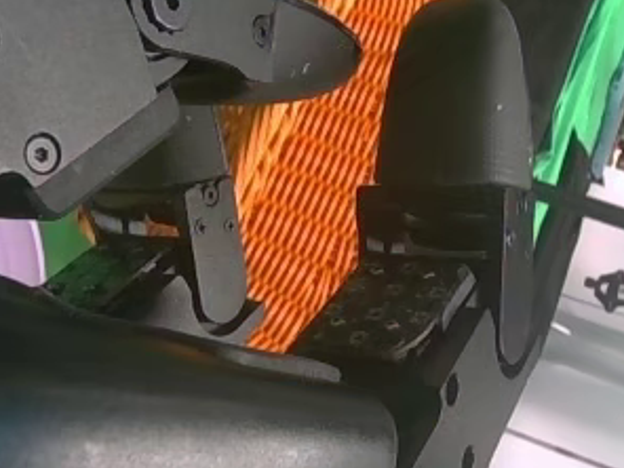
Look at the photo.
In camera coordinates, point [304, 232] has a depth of 0.475 metres.
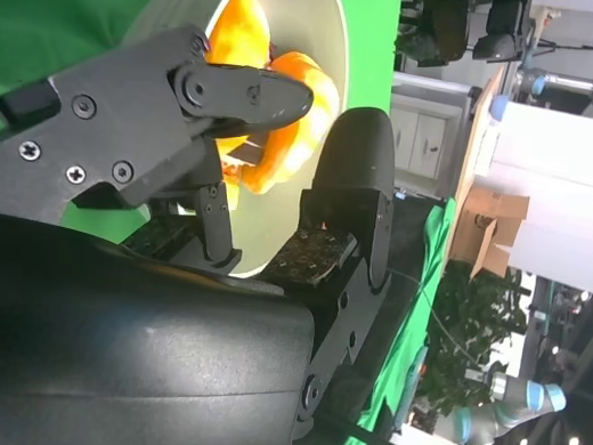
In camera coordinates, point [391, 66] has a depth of 0.737 metres.
